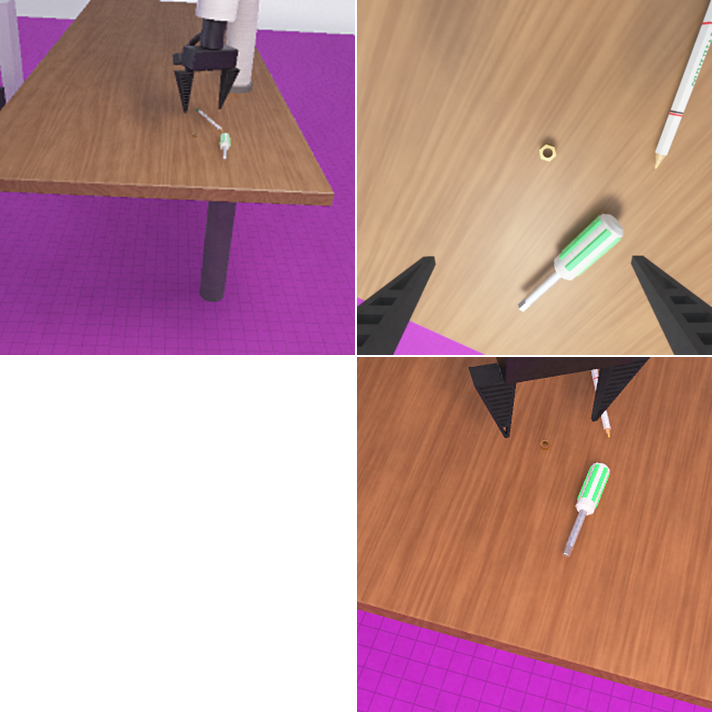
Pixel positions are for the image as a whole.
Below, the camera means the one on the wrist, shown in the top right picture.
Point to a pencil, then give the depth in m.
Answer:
[685, 86], 0.126 m

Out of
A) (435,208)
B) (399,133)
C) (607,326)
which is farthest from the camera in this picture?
(607,326)

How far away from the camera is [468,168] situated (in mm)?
160

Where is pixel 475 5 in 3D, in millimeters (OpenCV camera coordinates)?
(-31, -91, 124)

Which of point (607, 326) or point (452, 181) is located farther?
point (607, 326)

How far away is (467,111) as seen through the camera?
0.478 feet

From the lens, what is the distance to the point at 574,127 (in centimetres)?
14.5

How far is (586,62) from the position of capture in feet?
0.430

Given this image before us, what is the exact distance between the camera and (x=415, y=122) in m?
0.150

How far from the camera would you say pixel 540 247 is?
0.182 m

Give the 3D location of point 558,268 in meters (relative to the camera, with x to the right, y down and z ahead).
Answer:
(0.017, 0.065, 0.167)

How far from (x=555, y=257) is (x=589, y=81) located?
12.9 cm

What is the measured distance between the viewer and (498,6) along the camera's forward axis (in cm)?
12.4

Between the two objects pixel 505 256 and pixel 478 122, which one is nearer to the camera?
pixel 478 122

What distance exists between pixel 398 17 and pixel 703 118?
0.598 ft

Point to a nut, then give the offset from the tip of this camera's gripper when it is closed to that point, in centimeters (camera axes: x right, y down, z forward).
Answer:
[546, 157], offset (0.8, -4.7, 5.3)

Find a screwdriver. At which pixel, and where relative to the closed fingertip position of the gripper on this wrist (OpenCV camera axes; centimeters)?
[579, 255], offset (3.1, 1.8, 6.1)

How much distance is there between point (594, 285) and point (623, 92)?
15.0cm

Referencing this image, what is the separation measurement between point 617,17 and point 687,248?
16.1cm

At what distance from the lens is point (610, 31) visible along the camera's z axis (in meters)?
0.125
